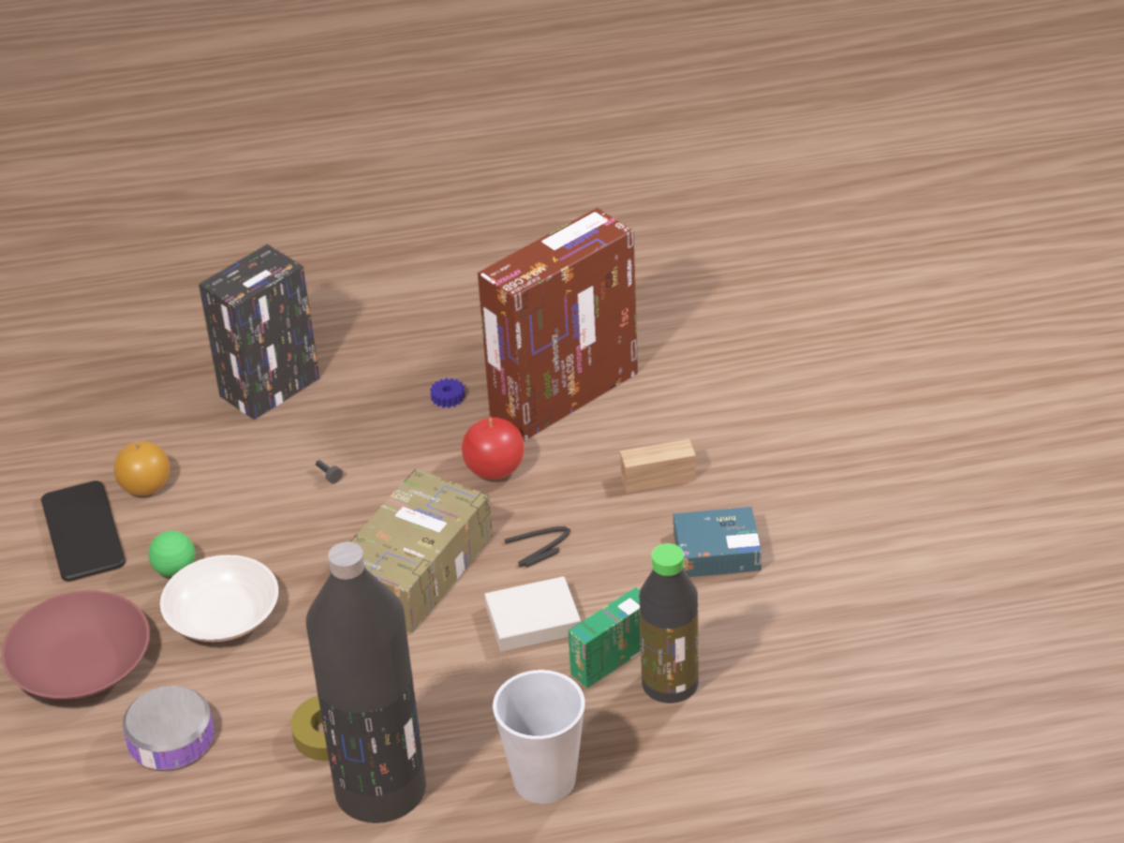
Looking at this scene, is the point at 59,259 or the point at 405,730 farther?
the point at 59,259

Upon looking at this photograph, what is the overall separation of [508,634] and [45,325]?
31.50 inches

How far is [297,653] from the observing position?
2305 millimetres

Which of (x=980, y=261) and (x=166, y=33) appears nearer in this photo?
(x=980, y=261)

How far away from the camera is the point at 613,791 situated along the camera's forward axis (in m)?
2.150

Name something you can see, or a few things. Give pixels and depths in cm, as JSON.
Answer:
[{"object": "box", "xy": [531, 613], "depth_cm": 230.3}, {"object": "gear", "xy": [447, 392], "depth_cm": 258.6}]

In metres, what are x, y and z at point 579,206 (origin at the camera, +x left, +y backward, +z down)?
(-0.022, -2.874, -0.273)

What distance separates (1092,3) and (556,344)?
1.146 m

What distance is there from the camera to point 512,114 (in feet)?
9.976

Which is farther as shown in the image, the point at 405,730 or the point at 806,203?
the point at 806,203

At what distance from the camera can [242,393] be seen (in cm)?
257.2

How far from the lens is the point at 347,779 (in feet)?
6.894

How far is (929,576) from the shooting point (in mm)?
2348

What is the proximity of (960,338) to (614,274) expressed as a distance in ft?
1.427

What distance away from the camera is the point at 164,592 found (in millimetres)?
2342

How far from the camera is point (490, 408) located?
2.562 meters

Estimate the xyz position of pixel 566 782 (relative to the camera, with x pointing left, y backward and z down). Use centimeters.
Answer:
(-0.4, -213.1, 34.0)

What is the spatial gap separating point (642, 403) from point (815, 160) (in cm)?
52.8
